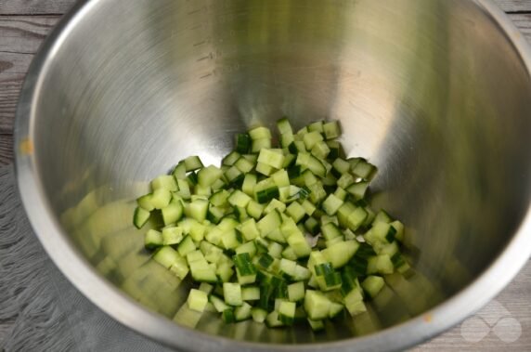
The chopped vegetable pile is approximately 14.0 centimeters in width.
